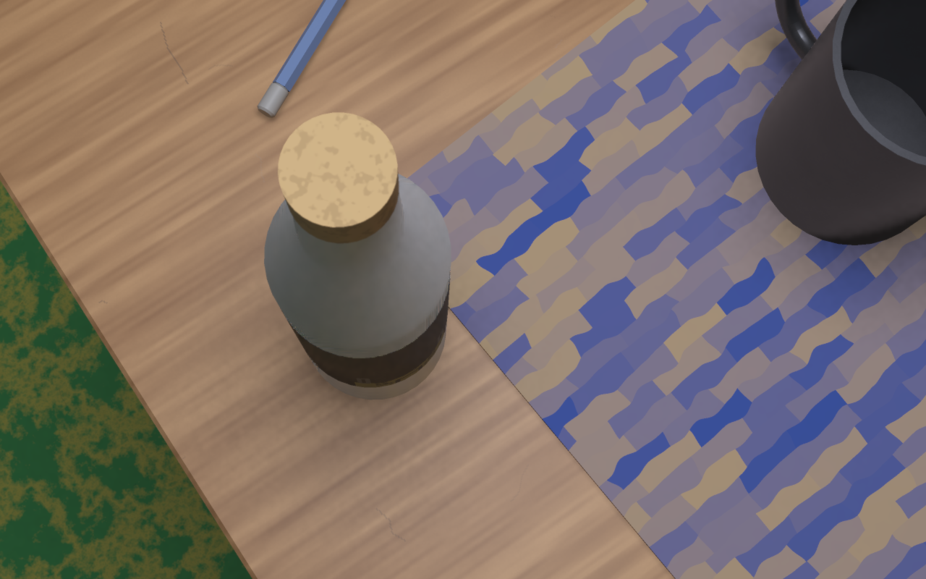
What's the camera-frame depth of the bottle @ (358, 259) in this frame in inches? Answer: 14.2 inches.
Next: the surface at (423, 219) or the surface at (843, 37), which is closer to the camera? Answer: The surface at (423, 219).
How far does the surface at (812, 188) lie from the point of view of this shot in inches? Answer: 20.6 inches.
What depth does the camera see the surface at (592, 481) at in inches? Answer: 21.3 inches.
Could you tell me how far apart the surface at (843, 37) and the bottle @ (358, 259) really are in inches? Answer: 10.6 inches.
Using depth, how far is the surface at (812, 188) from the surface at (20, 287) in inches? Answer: 46.6 inches.
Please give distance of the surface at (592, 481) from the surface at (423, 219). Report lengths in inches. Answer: 7.4 inches.
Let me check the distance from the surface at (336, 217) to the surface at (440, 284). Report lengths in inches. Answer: 3.7 inches.
